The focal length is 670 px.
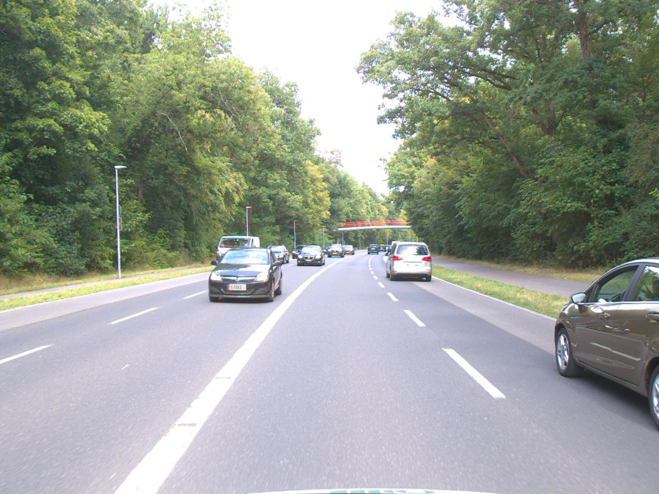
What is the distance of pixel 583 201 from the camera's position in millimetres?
29333

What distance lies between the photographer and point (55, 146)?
31130 mm

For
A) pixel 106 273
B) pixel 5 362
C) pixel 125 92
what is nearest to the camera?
pixel 5 362

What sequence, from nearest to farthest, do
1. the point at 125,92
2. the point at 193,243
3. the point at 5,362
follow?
the point at 5,362 → the point at 125,92 → the point at 193,243

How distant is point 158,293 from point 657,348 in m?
17.6

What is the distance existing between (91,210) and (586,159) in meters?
24.0

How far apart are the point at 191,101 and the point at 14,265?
12.6 metres

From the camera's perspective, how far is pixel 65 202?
32.8 metres

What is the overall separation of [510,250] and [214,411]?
41927 millimetres

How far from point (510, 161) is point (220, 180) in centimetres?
2537

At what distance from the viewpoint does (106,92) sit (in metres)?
36.8

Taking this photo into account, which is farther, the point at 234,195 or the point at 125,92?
the point at 234,195

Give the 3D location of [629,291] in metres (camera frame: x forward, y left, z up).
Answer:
(6.87, -3.13, -0.44)

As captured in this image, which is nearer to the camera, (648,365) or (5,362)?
(648,365)

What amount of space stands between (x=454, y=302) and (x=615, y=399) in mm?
11564

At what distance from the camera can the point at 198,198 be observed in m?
49.7

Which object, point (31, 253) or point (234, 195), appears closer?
point (31, 253)

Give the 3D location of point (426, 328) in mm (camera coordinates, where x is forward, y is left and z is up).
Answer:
(12579, -1850, -1468)

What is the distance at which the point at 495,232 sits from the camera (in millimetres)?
51876

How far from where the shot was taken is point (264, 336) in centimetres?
1137

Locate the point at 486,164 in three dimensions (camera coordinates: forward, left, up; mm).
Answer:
(45016, -10716, 5324)

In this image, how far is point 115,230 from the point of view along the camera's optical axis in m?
37.8

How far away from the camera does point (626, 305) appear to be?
22.0 feet
